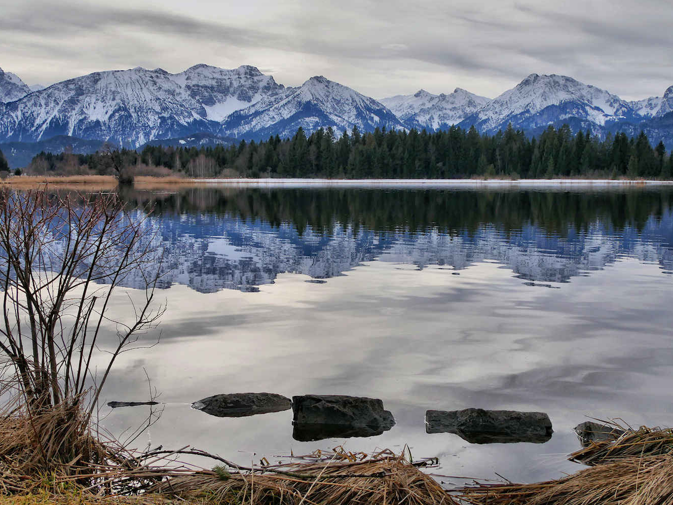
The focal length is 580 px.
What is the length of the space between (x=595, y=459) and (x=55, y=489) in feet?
16.7

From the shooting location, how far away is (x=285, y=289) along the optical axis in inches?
620

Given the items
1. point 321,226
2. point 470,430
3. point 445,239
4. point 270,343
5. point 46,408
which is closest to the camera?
point 46,408

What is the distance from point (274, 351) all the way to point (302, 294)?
15.8 feet

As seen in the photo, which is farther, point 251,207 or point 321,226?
point 251,207

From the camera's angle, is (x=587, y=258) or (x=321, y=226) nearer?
(x=587, y=258)

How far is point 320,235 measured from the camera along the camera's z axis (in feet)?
94.1

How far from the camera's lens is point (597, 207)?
48.8 m

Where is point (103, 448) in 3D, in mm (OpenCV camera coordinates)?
(-2241, 1881, 5607)

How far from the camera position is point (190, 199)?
6438 cm

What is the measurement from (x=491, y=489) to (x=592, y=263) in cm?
1699

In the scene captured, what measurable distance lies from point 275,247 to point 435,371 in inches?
621

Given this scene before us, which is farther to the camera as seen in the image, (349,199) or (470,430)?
(349,199)

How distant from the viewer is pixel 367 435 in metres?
7.10

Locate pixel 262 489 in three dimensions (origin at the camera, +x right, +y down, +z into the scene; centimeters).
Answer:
(-59, 190, 467)

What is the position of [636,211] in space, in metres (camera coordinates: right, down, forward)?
(23.30, -3.21, 44.73)

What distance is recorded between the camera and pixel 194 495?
185 inches

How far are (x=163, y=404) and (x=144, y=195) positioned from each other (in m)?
65.6

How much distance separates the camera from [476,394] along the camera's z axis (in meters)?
8.50

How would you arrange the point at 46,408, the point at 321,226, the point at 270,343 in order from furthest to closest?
the point at 321,226
the point at 270,343
the point at 46,408

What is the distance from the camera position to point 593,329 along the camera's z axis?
11.7 meters

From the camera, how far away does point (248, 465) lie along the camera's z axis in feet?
20.6

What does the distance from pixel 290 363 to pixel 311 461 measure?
143 inches
